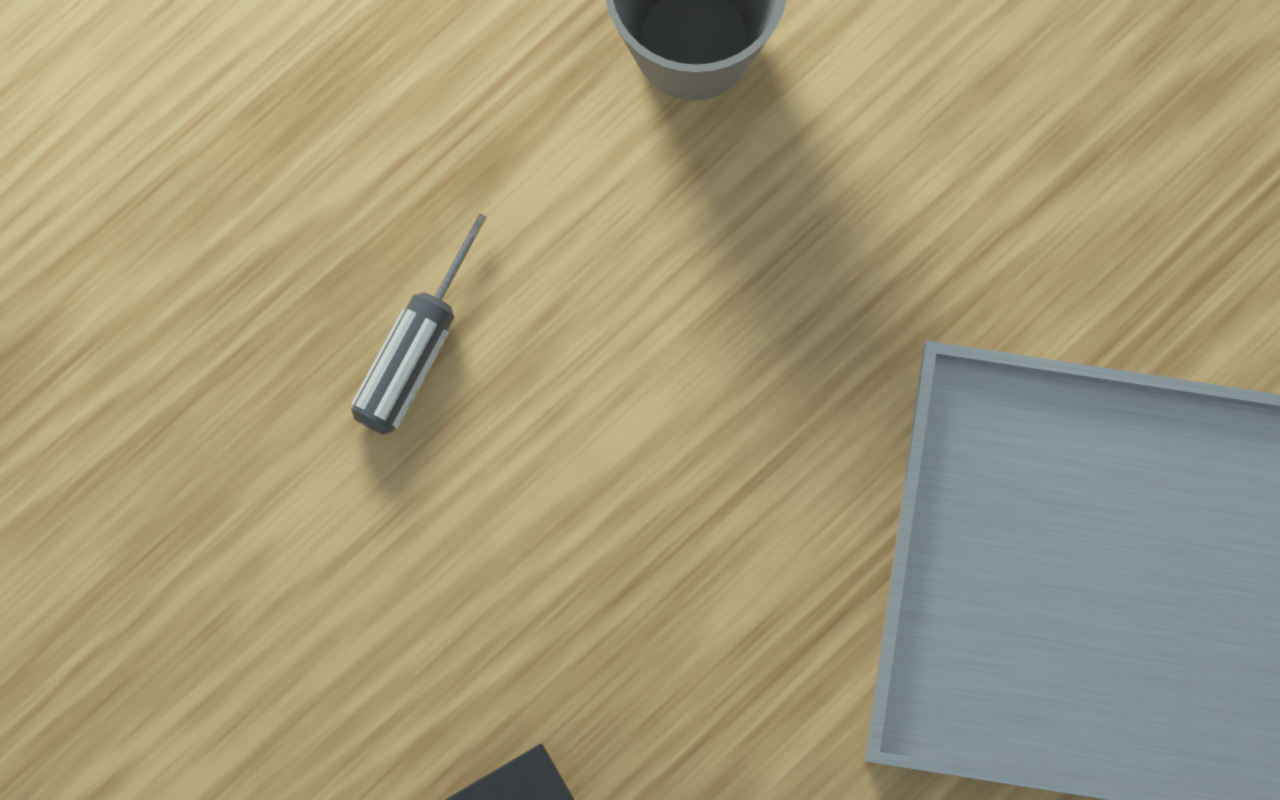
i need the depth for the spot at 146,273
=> I'd say 1.06 m.
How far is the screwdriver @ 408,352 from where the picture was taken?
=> Depth: 1.04 m.
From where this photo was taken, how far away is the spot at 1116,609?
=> It's 1.04 m away.
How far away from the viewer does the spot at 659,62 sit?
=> Close to 0.99 m.
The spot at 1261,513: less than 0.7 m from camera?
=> no
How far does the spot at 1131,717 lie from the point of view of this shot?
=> I'd say 1.03 m.
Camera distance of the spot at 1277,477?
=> Around 1.04 m.
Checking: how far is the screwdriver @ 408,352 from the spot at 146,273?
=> 0.12 m
